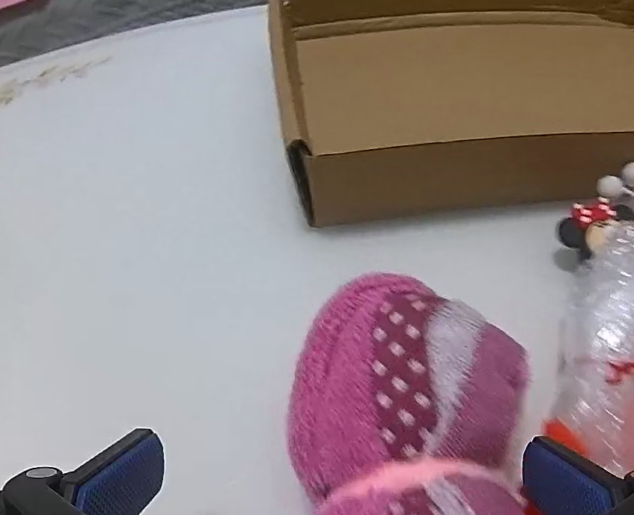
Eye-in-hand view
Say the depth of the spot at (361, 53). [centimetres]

The camera is 41.1 cm from the spot at (361, 53).

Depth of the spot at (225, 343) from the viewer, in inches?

Around 9.7 in.

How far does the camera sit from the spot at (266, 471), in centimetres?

That's 20.3 cm.

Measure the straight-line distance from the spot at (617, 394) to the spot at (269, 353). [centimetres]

I get 14.3 cm.

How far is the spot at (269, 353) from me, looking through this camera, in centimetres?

About 24.0 cm.

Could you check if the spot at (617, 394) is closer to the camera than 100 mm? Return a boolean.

false

